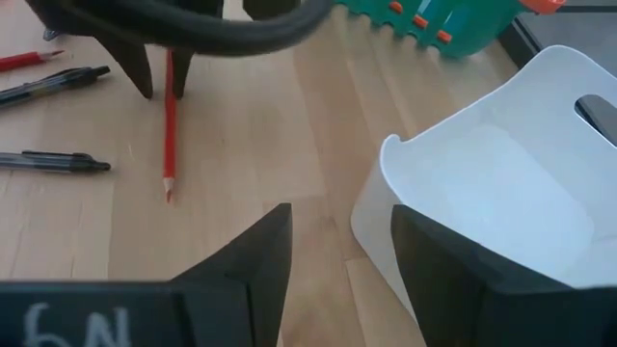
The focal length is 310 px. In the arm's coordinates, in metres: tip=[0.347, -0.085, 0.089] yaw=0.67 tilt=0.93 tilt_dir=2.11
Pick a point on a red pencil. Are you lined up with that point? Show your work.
Red pencil: at (33, 58)
Going straight down, the gripper lands at: (296, 287)
Gap right in the image ~ -0.203 m
Gap up in the image ~ 0.152 m
Image right, in the arm's axes = (cos(yaw), sin(yaw)) = (cos(0.67), sin(0.67)) = (0.784, 0.621)
Image up, in the arm's axes = (-sin(yaw), cos(yaw)) = (-0.621, 0.784)
Move = gap right * image right + gap up * image up = -0.203 * (0.784, 0.621) + 0.152 * (-0.621, 0.784) = (-0.254, -0.007) m
Target = tip + move = (0.347, -0.085) + (-0.254, -0.007) = (0.093, -0.092) m
Distance to move = sqrt((-0.254)**2 + (-0.007)**2) = 0.254 m
Lined up (within 0.02 m)? 0.254 >= 0.02, so no
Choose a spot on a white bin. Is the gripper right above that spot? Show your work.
White bin: at (506, 173)
Going straight down, the gripper lands at: (296, 287)
Gap right in the image ~ 0.174 m
Gap up in the image ~ 0.096 m
Image right, in the arm's axes = (cos(yaw), sin(yaw)) = (cos(0.67), sin(0.67)) = (0.784, 0.621)
Image up, in the arm's axes = (-sin(yaw), cos(yaw)) = (-0.621, 0.784)
Move = gap right * image right + gap up * image up = 0.174 * (0.784, 0.621) + 0.096 * (-0.621, 0.784) = (0.077, 0.183) m
Target = tip + move = (0.347, -0.085) + (0.077, 0.183) = (0.424, 0.098) m
Distance to move = sqrt(0.077**2 + 0.183**2) = 0.199 m
Lined up (within 0.02 m)? 0.199 >= 0.02, so no
